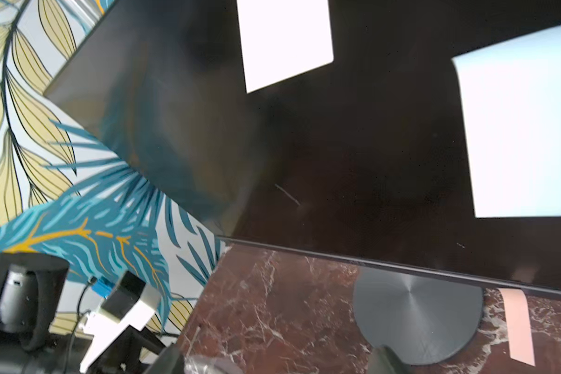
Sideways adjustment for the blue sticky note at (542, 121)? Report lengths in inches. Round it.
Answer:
4 in right
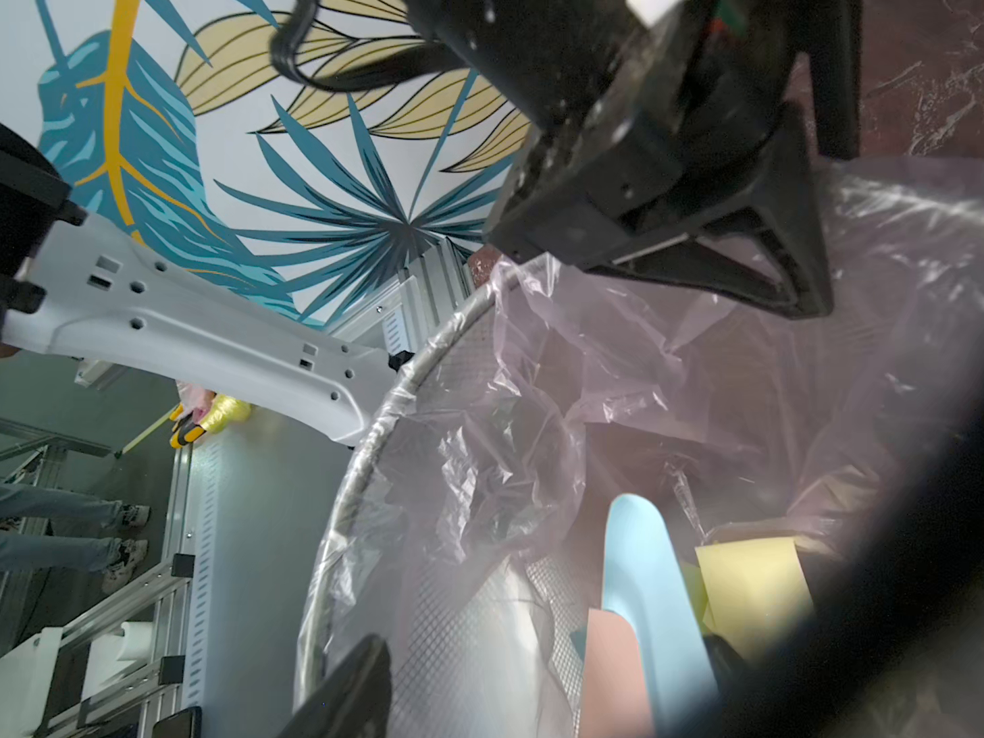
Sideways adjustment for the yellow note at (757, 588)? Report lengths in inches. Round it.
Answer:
5 in right
